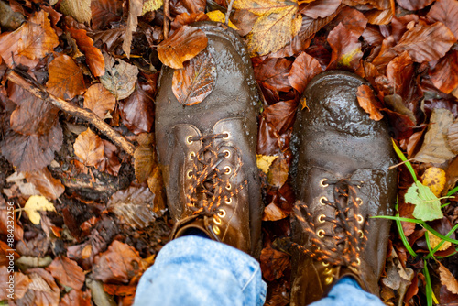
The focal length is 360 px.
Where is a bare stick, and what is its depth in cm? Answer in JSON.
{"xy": [71, 110], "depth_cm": 39.9}
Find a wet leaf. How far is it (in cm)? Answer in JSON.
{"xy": [195, 80], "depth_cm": 40.2}
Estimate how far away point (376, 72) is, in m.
0.394
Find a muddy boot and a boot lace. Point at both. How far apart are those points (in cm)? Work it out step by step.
Muddy boot: pixel (213, 148), depth ≈ 40.3 cm
Boot lace: pixel (342, 227), depth ≈ 38.1 cm
Gap in the image plane ≈ 15.9 cm
Depth gap = 40.3 - 38.1 = 2.2 cm
Total distance = √(gap in the image plane² + depth gap²) = √(15.9² + 2.2²) = 16.1 cm
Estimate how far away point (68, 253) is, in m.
0.473
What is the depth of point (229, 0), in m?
0.399
